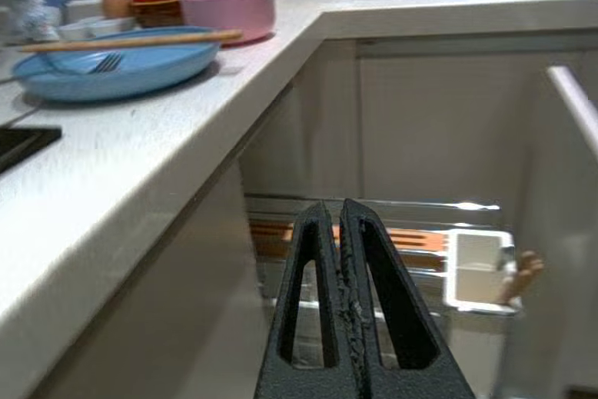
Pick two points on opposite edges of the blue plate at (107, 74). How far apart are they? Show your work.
Actual span ≈ 15.8 cm
Edge pixels: (19, 80), (204, 68)
Span in pixels = √((204 - 19)² + (80 - 68)²) = 185 px
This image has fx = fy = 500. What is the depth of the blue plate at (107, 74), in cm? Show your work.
Depth = focal length · actual span / span in pixels = 500 · 15.8 / 185 = 42.7 cm
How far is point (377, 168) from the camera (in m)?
0.853
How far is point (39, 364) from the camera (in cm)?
22.3
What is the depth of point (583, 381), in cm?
100.7
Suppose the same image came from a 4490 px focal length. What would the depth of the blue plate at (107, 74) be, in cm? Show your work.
Depth = focal length · actual span / span in pixels = 4490 · 15.8 / 185 = 383.5 cm
